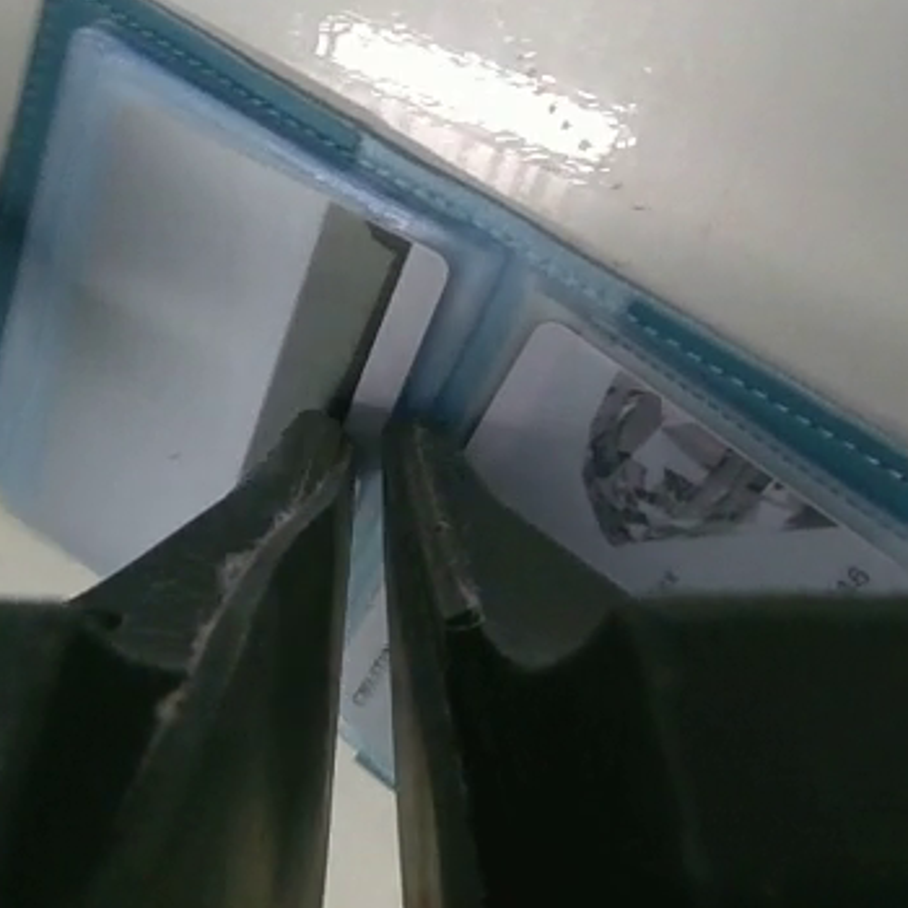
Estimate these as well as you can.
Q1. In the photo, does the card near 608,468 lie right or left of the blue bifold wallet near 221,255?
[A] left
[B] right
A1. [B] right

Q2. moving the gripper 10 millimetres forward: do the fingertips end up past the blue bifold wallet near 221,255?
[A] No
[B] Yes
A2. [A] No

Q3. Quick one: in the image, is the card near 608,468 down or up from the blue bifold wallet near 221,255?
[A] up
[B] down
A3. [B] down

